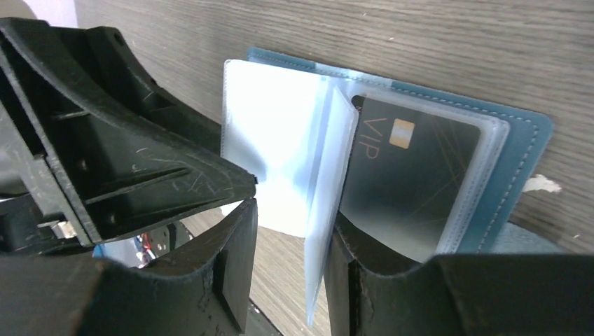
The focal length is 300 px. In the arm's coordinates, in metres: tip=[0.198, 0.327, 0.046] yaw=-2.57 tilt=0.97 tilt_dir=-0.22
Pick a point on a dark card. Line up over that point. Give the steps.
Dark card: at (413, 146)
Going straight down, the gripper lands at: (330, 193)
Error right in the image ~ 0.050 m
Error up in the image ~ 0.035 m
Image right, in the arm's axes = (cos(yaw), sin(yaw)) = (cos(-2.57), sin(-2.57)) = (-0.841, -0.541)
Image up, in the arm's axes = (-sin(yaw), cos(yaw)) = (0.541, -0.841)
Move = error right * image right + error up * image up = 0.050 * (-0.841, -0.541) + 0.035 * (0.541, -0.841) = (-0.023, -0.056) m
Goal = tip + move = (0.198, 0.327) + (-0.023, -0.056) = (0.175, 0.271) m
Length of the move = sqrt((-0.023)**2 + (-0.056)**2) = 0.061 m
Lined up before the move (within 0.02 m)? 0.061 >= 0.02, so no
